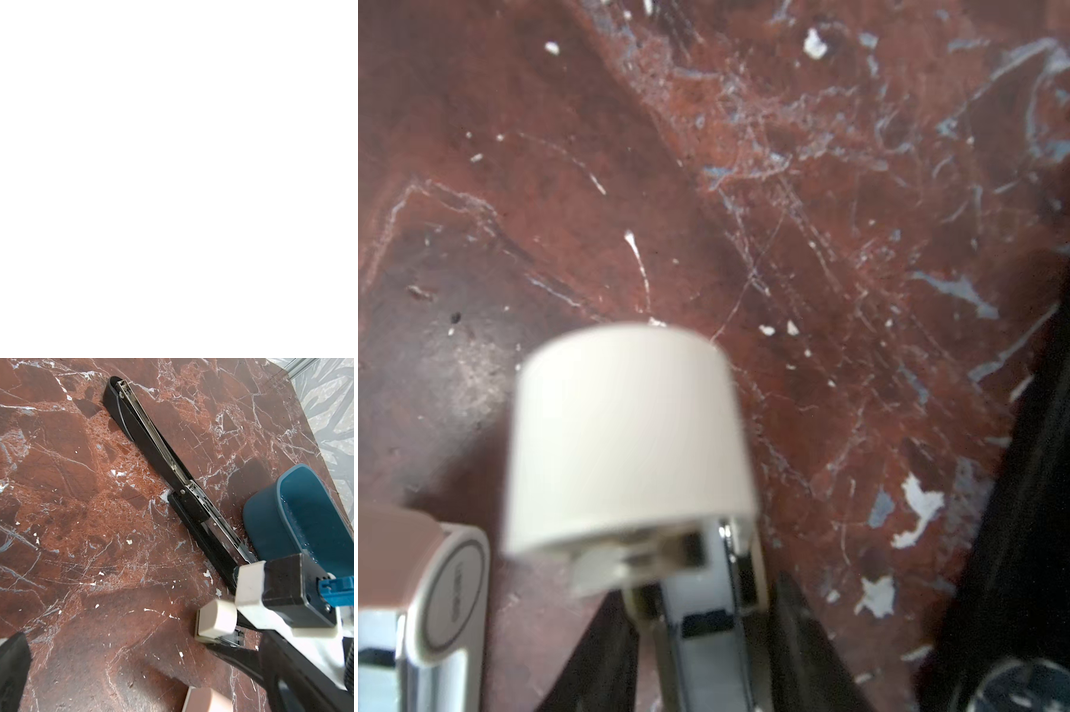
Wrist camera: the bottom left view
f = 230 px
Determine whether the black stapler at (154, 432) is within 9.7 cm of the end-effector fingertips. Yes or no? No.
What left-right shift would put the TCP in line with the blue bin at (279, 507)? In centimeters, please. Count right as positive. 17.0
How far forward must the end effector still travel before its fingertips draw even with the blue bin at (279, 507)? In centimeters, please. 19.4
